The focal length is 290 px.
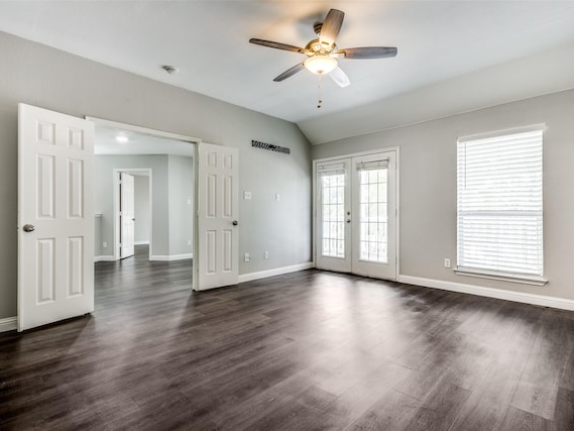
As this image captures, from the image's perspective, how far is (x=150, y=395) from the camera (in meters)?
1.85

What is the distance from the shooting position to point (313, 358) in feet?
7.54

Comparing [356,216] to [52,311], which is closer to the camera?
[52,311]

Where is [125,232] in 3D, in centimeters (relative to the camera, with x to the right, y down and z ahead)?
(-432, 46, 792)

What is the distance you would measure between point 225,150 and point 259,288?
7.26 feet

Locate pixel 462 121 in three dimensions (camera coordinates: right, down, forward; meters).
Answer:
(2.56, -1.36, 4.20)

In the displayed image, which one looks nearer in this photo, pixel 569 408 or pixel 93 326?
pixel 569 408

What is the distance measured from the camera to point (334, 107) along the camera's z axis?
16.1ft

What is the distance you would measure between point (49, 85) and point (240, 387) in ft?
11.8

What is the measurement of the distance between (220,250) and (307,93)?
2.73m

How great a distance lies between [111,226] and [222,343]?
6278 millimetres

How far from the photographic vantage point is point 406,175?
481cm

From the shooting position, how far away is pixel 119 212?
7.70 m

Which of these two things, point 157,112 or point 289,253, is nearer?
point 157,112

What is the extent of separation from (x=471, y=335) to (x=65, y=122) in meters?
4.62

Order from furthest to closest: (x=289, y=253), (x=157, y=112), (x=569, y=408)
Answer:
(x=289, y=253)
(x=157, y=112)
(x=569, y=408)

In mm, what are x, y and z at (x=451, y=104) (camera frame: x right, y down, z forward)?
(2354, -1586, 4138)

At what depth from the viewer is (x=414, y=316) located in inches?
126

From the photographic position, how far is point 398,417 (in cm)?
162

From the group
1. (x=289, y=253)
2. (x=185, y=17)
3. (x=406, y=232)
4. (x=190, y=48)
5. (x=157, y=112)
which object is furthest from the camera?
(x=289, y=253)

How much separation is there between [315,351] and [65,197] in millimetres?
3010

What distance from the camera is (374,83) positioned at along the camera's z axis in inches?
156

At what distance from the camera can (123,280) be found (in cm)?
518
